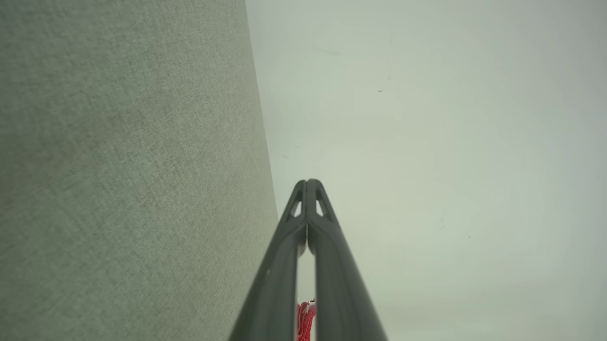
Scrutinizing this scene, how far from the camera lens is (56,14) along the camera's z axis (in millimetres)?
99
